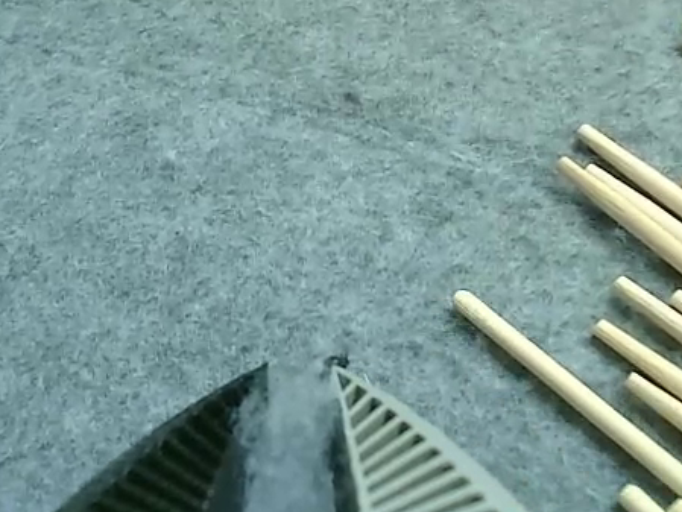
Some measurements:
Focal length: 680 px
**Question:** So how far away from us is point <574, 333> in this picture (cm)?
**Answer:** about 17.6 centimeters

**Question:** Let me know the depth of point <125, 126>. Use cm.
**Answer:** about 23.1 centimeters

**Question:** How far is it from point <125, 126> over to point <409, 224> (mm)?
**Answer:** about 105 millimeters

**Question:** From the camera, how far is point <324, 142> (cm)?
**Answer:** about 21.6 centimeters

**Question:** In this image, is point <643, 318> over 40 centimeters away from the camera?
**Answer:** no

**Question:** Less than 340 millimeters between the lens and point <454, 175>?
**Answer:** yes

